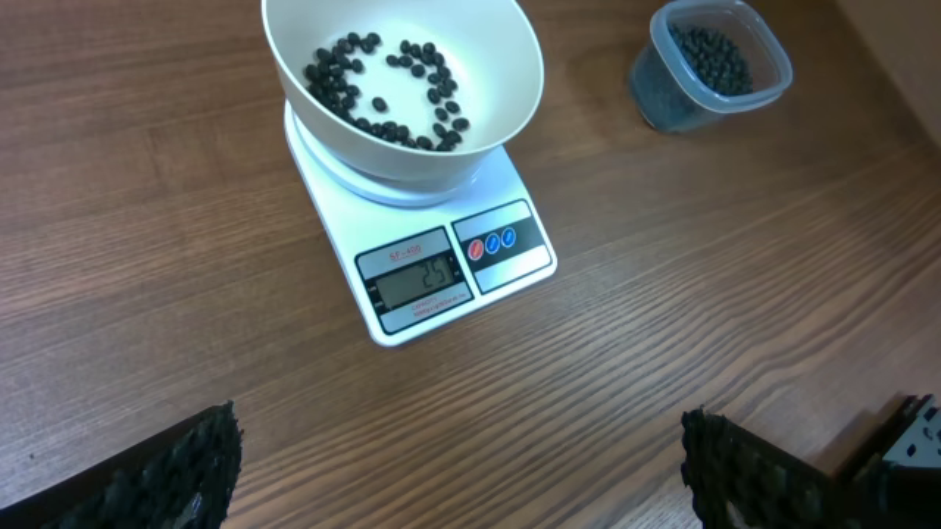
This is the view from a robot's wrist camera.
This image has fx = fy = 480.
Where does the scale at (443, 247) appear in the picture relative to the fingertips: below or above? Above
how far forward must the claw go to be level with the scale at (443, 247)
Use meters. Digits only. 0.229
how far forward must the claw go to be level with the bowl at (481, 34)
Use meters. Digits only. 0.302
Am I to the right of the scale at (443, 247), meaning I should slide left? Yes
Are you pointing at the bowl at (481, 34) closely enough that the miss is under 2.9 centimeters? No
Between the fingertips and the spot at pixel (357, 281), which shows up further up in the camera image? The spot at pixel (357, 281)
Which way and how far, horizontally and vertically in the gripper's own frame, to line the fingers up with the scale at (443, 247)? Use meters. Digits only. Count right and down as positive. -0.019, 0.061
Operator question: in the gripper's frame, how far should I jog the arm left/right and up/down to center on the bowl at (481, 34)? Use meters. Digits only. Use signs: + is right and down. 0.007, -0.071
